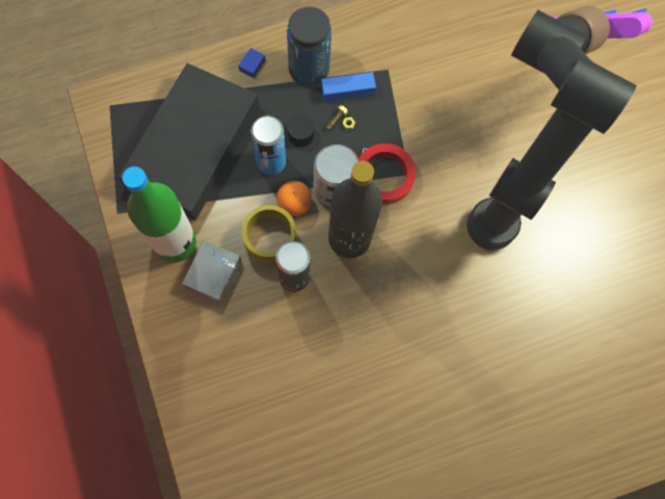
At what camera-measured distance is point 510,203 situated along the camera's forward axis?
1.055 m

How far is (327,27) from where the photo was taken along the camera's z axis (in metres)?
1.180

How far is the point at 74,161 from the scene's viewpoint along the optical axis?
7.233ft

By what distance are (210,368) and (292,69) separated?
1.817ft

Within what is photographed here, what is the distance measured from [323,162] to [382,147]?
153 millimetres

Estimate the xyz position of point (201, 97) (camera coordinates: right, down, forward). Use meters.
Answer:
(-0.234, -0.271, 1.240)

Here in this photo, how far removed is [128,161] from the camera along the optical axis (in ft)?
3.940

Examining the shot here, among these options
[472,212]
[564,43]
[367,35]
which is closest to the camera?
[564,43]

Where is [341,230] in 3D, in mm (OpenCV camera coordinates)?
(13, -30, 1088)

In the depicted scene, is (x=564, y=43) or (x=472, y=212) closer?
(x=564, y=43)

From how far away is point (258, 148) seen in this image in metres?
1.153

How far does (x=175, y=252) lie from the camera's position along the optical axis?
3.776 ft

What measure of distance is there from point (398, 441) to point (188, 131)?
0.635m

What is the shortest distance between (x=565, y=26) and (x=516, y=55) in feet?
0.223

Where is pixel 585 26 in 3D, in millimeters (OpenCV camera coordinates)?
(343, -303, 969)

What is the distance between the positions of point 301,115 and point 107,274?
1.105 meters

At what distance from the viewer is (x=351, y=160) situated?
1.151 meters

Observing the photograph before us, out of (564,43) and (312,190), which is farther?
(312,190)

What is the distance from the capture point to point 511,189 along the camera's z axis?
3.414ft

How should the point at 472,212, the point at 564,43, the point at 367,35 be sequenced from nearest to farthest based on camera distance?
1. the point at 564,43
2. the point at 472,212
3. the point at 367,35

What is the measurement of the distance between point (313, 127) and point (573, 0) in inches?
22.81

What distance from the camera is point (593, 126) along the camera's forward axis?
86.0 centimetres

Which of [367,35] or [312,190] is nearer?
[312,190]
